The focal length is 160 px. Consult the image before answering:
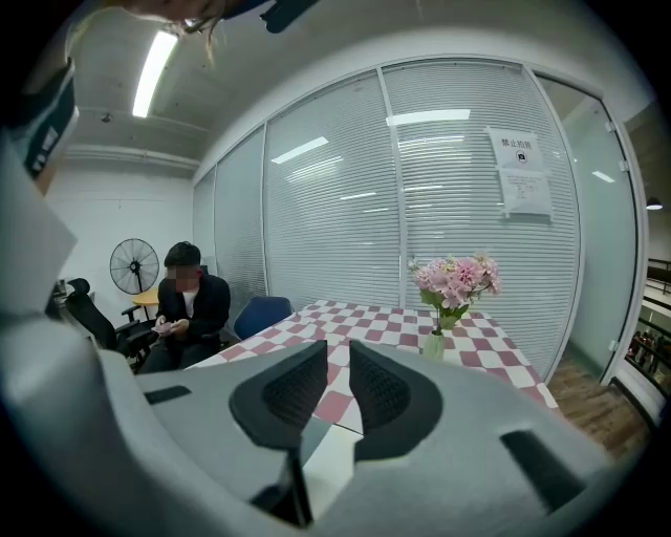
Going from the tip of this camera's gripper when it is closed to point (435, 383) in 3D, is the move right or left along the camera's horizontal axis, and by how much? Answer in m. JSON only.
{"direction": "right", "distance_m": 0.049}

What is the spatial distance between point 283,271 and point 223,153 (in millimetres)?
1869

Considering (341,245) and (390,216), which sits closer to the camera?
(390,216)

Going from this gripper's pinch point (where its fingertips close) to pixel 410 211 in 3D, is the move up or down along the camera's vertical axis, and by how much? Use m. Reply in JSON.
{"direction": "up", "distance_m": 0.329}

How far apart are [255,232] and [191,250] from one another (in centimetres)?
72.8

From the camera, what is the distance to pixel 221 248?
1.711 meters

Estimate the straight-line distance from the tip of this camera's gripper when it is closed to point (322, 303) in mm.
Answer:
904

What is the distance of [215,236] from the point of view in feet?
5.832

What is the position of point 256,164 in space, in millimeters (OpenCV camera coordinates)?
(-775, -967, 1269)

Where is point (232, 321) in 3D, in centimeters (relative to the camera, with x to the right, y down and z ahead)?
(-142.2, 77.6, 184.2)

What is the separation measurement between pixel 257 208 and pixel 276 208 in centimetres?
27.1

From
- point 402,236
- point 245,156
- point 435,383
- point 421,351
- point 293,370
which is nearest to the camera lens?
point 435,383

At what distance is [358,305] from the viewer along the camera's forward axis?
2.999ft

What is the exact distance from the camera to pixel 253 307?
918 mm

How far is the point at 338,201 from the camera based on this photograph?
3.054ft

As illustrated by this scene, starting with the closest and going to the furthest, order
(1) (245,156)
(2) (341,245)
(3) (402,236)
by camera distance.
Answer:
(3) (402,236) < (2) (341,245) < (1) (245,156)

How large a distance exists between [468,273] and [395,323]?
0.512 meters

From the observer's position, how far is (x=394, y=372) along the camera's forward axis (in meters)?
0.064

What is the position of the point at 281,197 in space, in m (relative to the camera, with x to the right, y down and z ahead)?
(-0.435, -0.525, 1.145)

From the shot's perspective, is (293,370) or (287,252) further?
(287,252)

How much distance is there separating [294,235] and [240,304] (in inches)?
46.69

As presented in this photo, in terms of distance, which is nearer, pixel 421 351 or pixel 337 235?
pixel 421 351

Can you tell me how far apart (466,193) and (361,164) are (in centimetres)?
59.3

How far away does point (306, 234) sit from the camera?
1.067 m

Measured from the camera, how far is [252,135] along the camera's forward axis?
1282 mm

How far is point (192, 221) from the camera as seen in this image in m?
2.256

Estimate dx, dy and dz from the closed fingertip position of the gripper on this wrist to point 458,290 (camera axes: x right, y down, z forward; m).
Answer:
(0.217, -0.009, 0.124)
